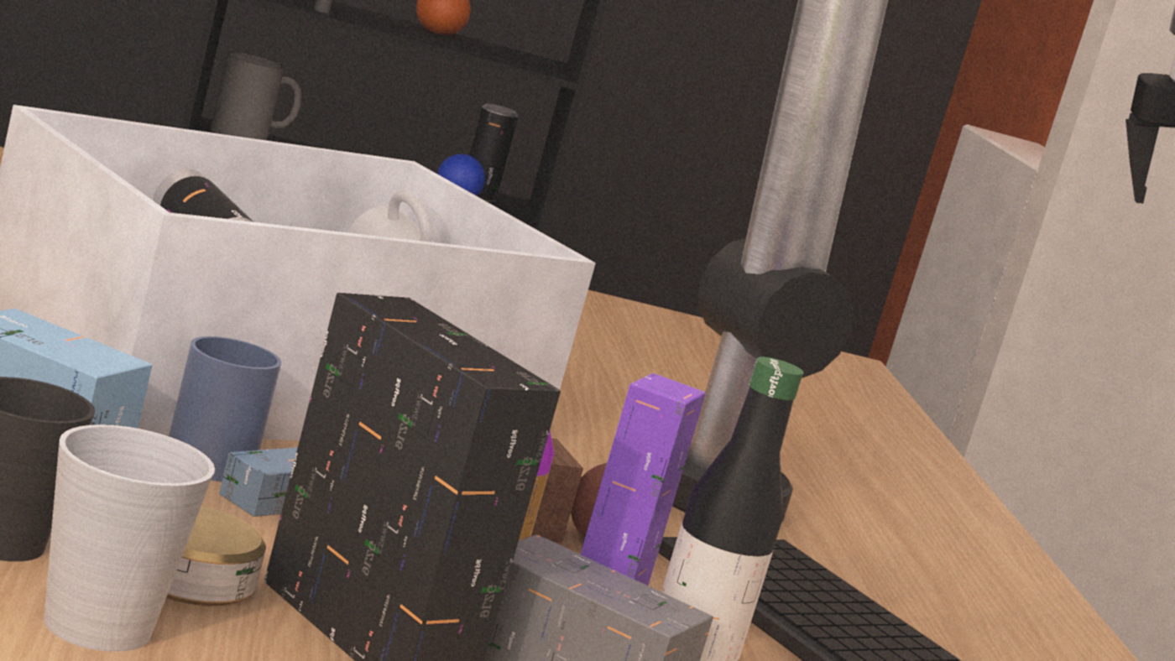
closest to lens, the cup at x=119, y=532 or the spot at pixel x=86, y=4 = The cup at x=119, y=532.
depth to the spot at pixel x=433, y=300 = 1.64 metres.
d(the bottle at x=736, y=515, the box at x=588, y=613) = 0.11 metres.
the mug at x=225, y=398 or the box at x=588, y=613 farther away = The mug.
